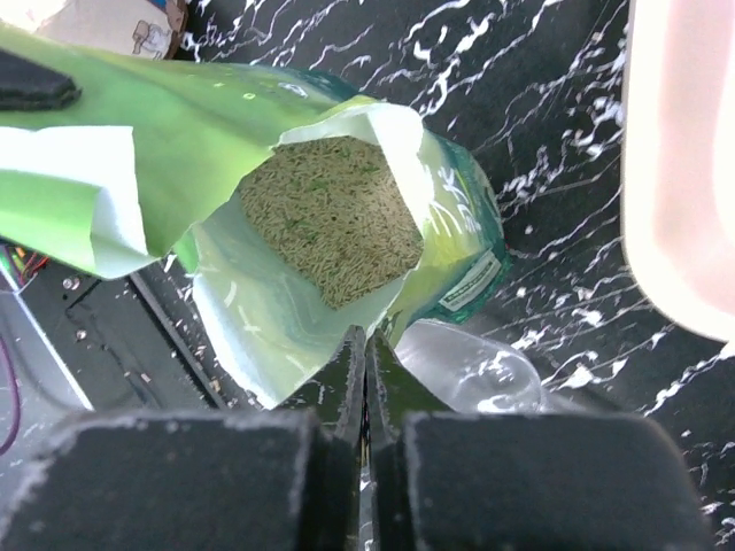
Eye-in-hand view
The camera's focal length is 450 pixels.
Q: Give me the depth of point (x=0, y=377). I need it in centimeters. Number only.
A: 49.6
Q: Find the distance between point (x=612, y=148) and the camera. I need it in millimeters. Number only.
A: 327
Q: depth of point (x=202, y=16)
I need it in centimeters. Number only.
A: 39.7
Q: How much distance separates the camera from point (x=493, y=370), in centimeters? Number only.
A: 36.5
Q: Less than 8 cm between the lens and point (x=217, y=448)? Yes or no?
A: Yes.
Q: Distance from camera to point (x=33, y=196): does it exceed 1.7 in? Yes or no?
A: Yes.
